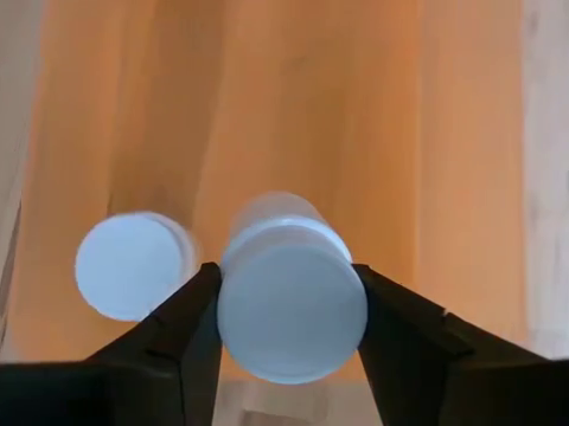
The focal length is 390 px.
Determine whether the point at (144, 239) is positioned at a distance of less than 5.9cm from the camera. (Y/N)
N
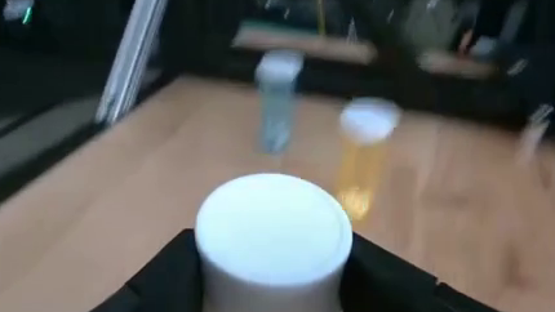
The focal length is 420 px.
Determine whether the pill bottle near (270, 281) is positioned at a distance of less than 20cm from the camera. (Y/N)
Y
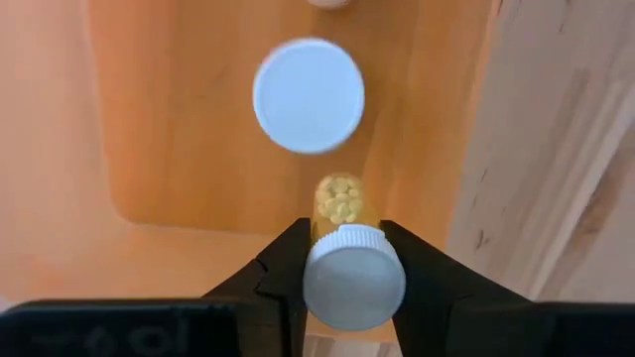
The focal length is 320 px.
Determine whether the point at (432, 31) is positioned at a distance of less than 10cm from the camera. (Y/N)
N
